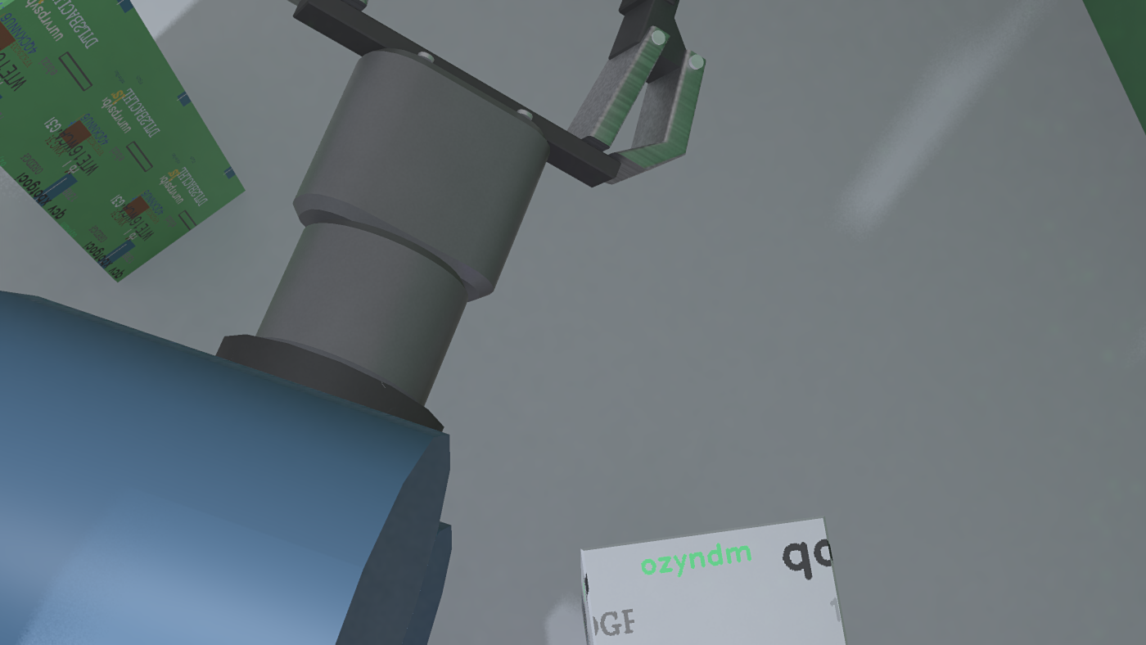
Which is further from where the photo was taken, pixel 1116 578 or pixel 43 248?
pixel 43 248

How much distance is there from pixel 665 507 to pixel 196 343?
21.3 centimetres

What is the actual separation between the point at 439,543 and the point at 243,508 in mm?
136

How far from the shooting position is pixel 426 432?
0.310 m

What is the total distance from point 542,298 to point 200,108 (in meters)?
0.178

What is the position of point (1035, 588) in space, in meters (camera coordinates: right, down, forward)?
(0.190, 0.110, 0.640)

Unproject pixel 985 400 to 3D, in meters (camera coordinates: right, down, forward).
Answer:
(0.176, 0.033, 0.661)

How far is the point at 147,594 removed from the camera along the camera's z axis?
274 millimetres

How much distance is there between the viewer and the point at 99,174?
59.1cm

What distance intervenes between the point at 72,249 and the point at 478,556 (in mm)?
225

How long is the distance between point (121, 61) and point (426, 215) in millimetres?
165

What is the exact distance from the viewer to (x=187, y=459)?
284 millimetres

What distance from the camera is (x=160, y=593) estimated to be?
27.4cm

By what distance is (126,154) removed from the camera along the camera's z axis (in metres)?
0.592

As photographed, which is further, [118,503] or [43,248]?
[43,248]

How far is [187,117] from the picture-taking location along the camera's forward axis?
60.1 centimetres

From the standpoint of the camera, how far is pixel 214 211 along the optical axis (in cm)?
68.4

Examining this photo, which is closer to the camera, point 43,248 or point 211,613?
point 211,613

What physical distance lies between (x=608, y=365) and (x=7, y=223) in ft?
0.894

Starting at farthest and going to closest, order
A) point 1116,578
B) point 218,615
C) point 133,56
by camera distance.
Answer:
point 1116,578 → point 133,56 → point 218,615

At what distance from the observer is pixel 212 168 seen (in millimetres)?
649

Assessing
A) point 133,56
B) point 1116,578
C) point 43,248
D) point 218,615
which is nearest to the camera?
point 218,615

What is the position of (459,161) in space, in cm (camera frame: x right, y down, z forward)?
(-3.2, -4.6, 44.4)
